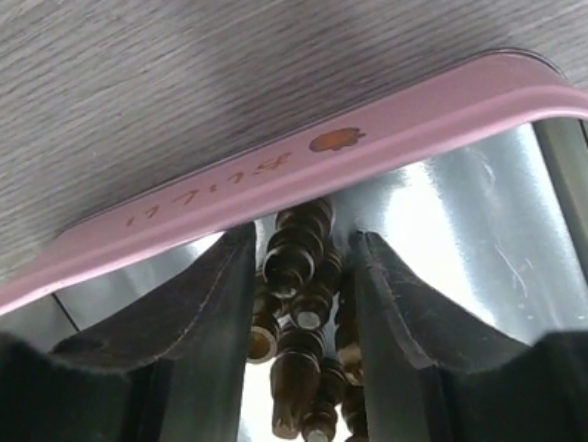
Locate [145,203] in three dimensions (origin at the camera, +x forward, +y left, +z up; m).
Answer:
(0.177, 0.045, 0.006)

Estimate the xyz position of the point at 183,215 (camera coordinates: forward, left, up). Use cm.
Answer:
(14.2, 2.7, 0.2)

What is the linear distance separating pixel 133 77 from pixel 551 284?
14.5 centimetres

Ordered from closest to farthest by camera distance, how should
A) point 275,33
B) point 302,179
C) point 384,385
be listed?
point 384,385 → point 302,179 → point 275,33

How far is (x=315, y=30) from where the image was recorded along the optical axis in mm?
160

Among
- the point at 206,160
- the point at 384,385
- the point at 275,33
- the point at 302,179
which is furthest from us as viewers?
the point at 206,160

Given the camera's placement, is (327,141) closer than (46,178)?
Yes

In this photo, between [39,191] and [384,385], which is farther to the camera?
[39,191]

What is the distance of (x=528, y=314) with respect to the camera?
187mm

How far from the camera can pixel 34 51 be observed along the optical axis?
175mm

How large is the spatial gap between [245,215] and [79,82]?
0.087 metres

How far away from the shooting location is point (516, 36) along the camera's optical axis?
0.500ft

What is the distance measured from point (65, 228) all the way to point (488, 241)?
141mm

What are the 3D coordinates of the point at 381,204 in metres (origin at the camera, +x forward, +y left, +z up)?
(0.177, -0.027, 0.005)

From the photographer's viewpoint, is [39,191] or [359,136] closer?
[359,136]

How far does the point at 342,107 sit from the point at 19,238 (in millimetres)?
123

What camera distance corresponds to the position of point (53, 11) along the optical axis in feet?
0.554

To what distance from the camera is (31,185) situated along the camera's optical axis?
19.7cm

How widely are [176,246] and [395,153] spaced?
0.171 ft

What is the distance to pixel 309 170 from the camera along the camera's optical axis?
130 mm

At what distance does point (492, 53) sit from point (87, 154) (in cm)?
12.9

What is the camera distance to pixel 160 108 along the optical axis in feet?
0.582

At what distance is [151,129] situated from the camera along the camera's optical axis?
0.594 feet
